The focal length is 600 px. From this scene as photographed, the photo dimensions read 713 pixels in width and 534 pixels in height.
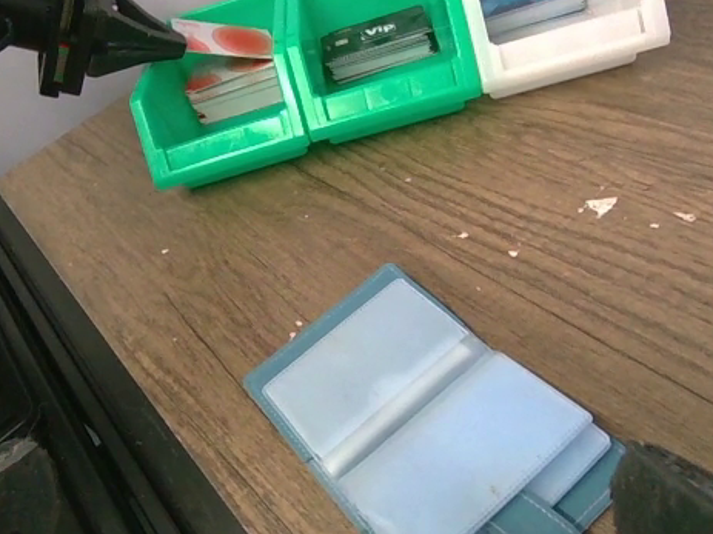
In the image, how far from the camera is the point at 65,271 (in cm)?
44.4

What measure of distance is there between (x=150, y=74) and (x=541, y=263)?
323mm

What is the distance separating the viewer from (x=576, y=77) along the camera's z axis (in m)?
0.434

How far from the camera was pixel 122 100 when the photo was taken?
62.5cm

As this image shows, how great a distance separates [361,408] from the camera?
0.285 metres

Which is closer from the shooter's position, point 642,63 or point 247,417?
point 247,417

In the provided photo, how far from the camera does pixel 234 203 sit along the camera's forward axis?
443 millimetres

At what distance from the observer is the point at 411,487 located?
24.6 cm

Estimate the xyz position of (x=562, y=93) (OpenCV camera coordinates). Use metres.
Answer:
(0.144, -0.122, 0.427)

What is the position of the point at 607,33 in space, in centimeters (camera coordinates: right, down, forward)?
(16.2, -15.1, 39.4)

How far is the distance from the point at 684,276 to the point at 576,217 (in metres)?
0.066

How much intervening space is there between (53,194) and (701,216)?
1.645ft

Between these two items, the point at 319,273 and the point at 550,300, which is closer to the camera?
the point at 550,300

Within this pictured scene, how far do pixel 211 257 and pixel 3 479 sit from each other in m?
0.335

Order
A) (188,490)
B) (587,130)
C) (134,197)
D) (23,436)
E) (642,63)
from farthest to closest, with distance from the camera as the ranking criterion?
(134,197), (642,63), (587,130), (23,436), (188,490)

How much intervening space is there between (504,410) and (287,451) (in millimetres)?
107

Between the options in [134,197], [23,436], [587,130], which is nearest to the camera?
[23,436]

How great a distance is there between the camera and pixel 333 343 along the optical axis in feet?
1.019

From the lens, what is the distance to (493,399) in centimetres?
26.5

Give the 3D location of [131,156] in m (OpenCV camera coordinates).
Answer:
(-0.205, -0.101, 0.535)

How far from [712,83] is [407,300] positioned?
9.98 inches

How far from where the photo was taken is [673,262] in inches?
12.15

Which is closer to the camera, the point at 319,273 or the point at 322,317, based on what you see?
the point at 322,317
